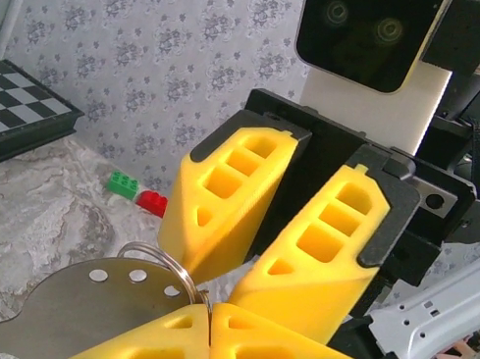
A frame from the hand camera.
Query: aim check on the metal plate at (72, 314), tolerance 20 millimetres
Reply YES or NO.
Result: NO
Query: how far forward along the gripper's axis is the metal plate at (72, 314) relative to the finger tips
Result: About 1.5 centimetres
